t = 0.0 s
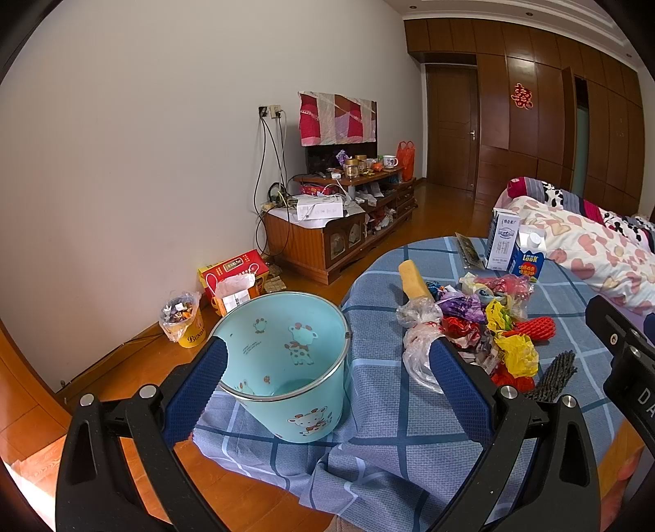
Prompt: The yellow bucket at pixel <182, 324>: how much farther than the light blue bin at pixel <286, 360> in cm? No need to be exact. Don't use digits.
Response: Forty-nine centimetres

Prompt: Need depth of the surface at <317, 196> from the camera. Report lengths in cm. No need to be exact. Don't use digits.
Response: One hundred fifty-six centimetres

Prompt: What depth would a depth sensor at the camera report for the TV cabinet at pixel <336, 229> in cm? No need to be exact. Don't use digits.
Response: One hundred forty-one centimetres

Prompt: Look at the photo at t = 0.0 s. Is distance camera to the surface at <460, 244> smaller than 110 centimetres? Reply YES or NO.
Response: YES

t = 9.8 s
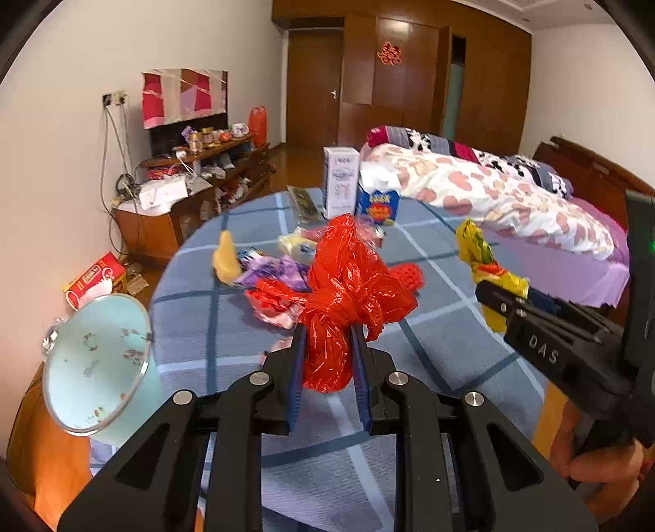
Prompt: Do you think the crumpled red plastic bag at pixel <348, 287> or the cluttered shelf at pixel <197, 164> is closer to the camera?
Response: The crumpled red plastic bag

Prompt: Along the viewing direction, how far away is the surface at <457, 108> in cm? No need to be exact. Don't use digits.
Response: Two hundred sixty-one centimetres

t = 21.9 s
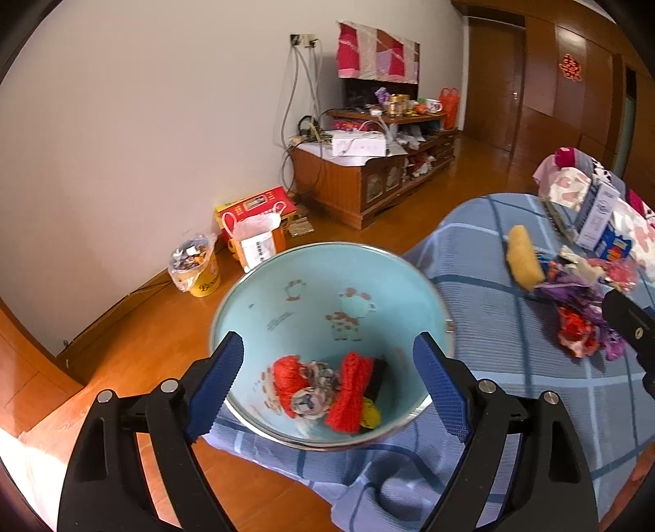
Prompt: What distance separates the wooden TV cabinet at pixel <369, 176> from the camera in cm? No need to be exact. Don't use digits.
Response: One hundred fifteen centimetres

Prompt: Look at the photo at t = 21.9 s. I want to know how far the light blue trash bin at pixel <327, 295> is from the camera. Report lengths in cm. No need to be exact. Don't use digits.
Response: Thirty-four centimetres

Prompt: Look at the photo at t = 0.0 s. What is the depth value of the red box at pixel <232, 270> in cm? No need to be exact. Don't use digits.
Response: One hundred twenty-three centimetres

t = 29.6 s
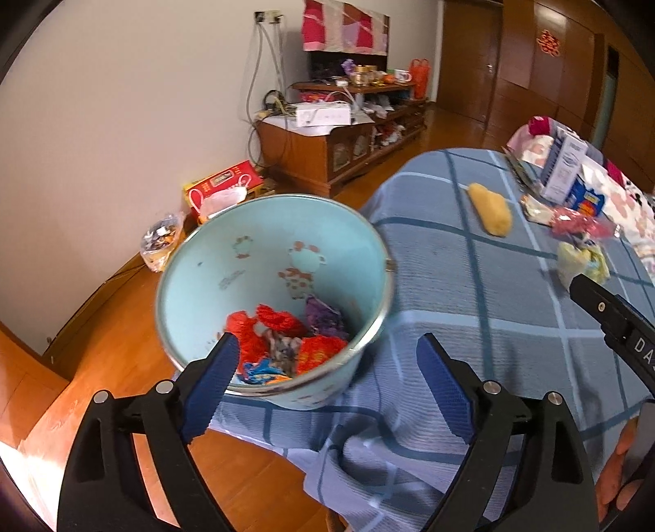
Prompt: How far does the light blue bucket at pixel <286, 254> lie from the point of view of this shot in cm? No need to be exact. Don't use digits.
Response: Thirty-four centimetres

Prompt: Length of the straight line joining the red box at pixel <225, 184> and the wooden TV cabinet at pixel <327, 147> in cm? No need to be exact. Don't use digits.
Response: Fifty centimetres

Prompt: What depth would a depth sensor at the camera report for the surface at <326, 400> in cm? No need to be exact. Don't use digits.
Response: Twenty-nine centimetres

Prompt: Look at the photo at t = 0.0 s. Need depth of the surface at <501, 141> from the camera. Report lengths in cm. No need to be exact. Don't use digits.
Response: Two hundred forty-one centimetres

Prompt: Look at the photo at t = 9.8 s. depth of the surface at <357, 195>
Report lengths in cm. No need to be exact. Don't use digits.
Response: Forty-four centimetres

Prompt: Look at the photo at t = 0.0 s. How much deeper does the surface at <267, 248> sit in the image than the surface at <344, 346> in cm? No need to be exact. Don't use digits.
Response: One hundred thirty-three centimetres

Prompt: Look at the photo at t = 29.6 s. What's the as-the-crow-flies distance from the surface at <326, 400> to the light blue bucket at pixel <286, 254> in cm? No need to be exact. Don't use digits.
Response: Twenty centimetres

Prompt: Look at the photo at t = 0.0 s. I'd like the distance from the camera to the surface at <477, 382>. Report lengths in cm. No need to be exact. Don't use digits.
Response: Seven centimetres

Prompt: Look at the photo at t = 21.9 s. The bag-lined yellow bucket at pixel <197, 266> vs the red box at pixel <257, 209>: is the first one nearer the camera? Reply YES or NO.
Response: YES

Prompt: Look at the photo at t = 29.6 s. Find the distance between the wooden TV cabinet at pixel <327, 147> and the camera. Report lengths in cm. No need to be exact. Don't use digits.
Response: One hundred eight centimetres

